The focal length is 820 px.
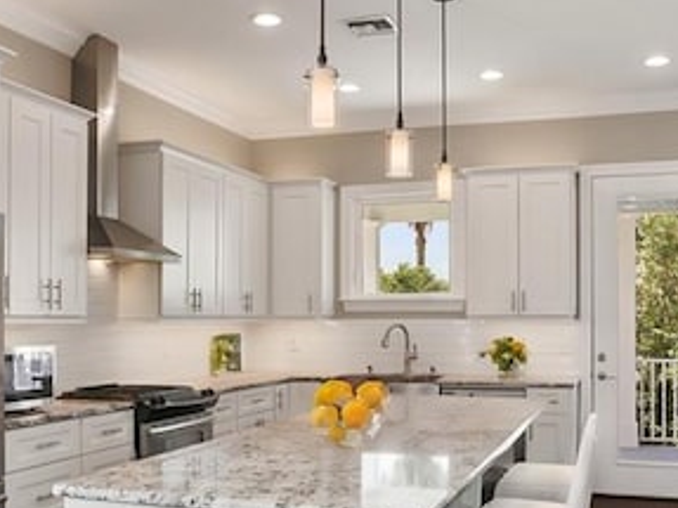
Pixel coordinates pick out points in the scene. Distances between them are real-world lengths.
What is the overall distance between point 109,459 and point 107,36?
2439 millimetres

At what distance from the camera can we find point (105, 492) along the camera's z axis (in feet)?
6.65

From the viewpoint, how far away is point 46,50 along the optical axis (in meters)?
4.74

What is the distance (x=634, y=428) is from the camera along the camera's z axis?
6109mm

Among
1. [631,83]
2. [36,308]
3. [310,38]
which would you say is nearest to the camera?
[36,308]

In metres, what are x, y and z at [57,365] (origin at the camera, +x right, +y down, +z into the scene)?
(-1.57, 0.63, 4.59)

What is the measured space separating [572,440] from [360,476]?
13.0 feet

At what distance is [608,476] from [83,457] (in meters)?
3.97

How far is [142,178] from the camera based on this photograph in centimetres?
523

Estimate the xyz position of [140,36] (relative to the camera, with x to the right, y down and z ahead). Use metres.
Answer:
(-1.15, -1.25, 4.92)

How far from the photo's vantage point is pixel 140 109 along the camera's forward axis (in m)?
5.62

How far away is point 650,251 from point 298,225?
8.92ft

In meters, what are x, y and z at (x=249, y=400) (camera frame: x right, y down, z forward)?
(-0.62, 1.02, 5.60)

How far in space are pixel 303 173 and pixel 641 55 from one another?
2920 millimetres

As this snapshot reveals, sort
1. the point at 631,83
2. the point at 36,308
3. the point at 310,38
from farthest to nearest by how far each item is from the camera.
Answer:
the point at 631,83 > the point at 310,38 > the point at 36,308

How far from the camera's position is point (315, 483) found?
2.07 meters

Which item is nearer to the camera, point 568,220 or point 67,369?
point 67,369

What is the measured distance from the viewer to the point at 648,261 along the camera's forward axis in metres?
6.15

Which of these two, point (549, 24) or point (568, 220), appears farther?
point (568, 220)

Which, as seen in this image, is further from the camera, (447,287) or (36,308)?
(447,287)

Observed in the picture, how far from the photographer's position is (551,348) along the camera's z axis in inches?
247

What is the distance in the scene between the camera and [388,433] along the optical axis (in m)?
2.97

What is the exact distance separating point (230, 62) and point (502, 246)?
241 cm
